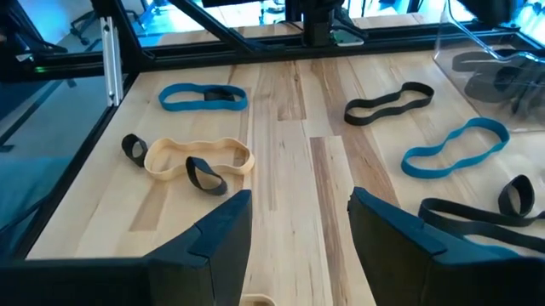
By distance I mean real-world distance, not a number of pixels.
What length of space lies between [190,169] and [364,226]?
26.7 centimetres

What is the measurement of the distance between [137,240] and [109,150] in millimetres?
166

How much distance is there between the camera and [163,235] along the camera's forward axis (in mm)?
295

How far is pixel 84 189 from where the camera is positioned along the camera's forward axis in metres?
0.346

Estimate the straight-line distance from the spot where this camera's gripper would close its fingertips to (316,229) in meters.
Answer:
0.192

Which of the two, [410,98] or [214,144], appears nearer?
[214,144]

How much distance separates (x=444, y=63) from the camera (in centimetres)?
46.7

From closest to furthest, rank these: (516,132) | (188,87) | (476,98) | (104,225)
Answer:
(104,225) → (516,132) → (476,98) → (188,87)

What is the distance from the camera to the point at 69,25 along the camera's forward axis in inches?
104.59

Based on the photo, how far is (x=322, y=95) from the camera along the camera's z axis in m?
0.452

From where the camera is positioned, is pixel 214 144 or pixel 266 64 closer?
pixel 214 144

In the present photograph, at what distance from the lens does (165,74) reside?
53.5 cm

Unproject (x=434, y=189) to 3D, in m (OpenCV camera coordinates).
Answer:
(0.178, 0.042, 0.311)

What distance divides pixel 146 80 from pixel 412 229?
558 millimetres

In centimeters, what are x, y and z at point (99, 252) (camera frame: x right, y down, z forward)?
(-18.7, 10.4, 28.6)

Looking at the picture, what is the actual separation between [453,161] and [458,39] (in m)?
0.217

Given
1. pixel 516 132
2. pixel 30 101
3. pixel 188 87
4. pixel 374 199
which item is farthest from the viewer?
pixel 30 101

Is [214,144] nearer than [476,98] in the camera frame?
Yes

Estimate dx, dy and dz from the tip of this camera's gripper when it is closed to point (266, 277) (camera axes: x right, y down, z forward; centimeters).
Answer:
(-2.1, 9.9, 14.9)

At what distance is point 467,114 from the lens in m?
0.394

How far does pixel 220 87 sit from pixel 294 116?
0.137m

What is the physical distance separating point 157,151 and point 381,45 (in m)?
0.440

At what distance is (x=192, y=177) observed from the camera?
1.056 ft

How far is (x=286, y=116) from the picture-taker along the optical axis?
42.2 cm

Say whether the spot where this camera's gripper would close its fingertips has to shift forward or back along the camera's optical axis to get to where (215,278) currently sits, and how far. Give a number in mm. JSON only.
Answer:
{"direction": "back", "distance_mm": 49}

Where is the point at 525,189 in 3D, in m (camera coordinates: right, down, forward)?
(0.262, 0.039, 0.289)

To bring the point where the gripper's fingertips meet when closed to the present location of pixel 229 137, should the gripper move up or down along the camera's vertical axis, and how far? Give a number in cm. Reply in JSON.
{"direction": "up", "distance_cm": 4.1}
